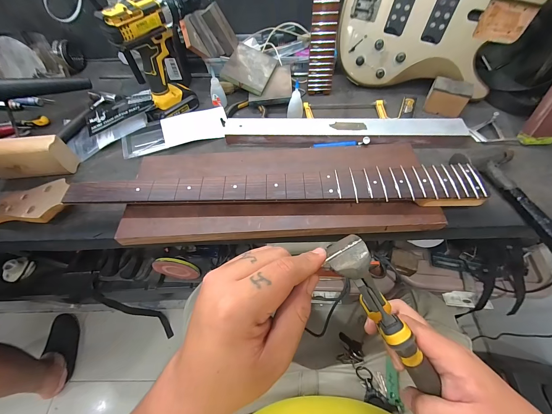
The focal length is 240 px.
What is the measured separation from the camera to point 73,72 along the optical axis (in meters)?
0.641

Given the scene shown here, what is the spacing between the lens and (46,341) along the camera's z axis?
101.6 centimetres

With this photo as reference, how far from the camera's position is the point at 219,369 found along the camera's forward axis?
0.151 meters

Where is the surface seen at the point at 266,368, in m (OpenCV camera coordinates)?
(-0.006, 0.105, 0.158)

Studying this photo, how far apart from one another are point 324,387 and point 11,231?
58.3 centimetres

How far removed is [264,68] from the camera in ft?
1.833

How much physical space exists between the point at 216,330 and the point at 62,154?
1.591ft

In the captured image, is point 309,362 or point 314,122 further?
point 309,362

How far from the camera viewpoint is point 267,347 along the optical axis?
0.161m

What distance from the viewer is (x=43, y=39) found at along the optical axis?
566mm

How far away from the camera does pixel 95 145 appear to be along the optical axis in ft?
1.632

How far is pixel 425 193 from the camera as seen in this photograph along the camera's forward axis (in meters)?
0.367

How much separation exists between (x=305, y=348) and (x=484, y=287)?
0.629 meters

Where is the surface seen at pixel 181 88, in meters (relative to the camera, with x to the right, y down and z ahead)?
(-0.212, -0.265, 0.544)

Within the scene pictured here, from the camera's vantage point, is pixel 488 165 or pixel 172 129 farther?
pixel 172 129

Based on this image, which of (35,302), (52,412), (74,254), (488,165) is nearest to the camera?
(488,165)

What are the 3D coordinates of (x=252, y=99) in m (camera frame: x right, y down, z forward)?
(-0.052, -0.241, 0.544)

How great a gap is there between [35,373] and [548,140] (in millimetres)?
1523

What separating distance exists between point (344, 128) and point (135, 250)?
682 millimetres

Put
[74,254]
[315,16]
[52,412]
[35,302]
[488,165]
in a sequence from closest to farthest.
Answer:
[488,165] < [315,16] < [74,254] < [52,412] < [35,302]

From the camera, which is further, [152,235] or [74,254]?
[74,254]

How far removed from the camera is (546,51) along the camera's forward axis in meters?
0.502

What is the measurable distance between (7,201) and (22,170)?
59 mm
